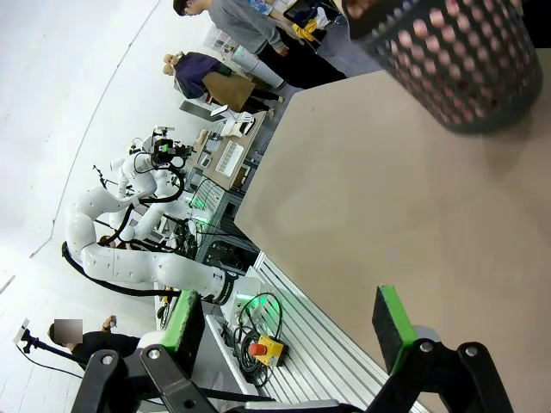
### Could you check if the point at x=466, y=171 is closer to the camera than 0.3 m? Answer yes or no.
no

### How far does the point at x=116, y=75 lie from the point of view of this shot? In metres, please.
3.48

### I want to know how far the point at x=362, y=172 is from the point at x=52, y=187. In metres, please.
4.52

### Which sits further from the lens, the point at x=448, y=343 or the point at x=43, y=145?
point at x=43, y=145

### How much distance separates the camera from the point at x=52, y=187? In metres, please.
3.64

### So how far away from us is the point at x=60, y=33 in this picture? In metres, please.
2.95

